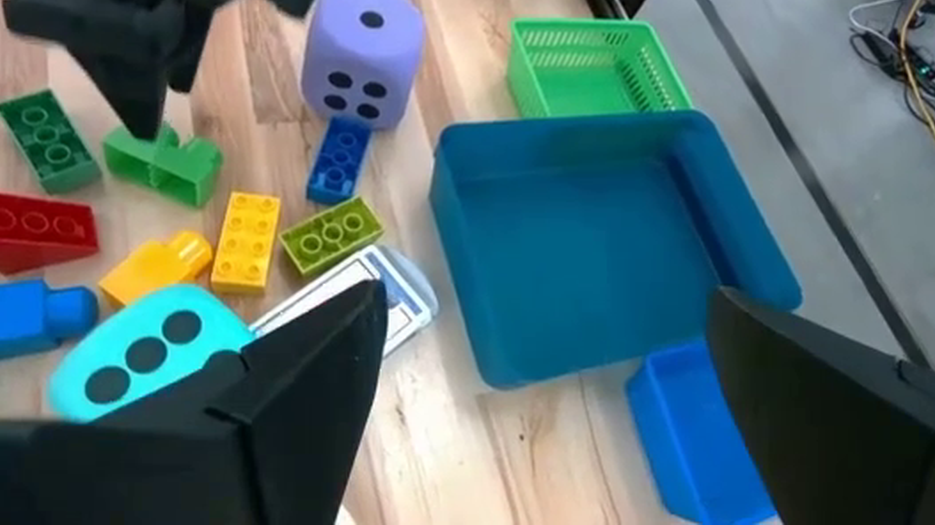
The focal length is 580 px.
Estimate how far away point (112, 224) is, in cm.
36.8
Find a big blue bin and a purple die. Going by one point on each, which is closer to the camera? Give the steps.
Big blue bin: pixel (591, 249), depth ≈ 48.0 cm
Purple die: pixel (364, 50), depth ≈ 39.6 cm
Comparison: 39.6 < 48.0
Closer to the camera: purple die
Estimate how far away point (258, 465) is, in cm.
6.1
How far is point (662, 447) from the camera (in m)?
0.38
